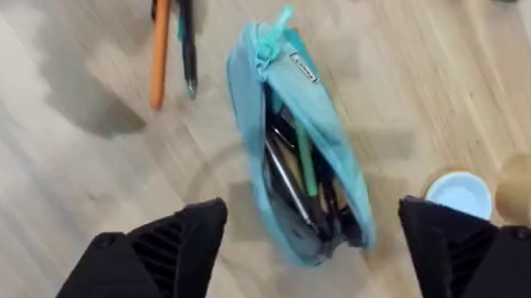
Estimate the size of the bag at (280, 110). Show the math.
Real span ≈ 22.6 cm
Edge pixels: (250, 24), (331, 251)
Span in pixels = √((331 - 250)² + (251 - 24)²) = 241 px
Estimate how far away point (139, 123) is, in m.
0.382
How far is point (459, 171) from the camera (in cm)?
43.0
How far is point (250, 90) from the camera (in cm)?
31.5
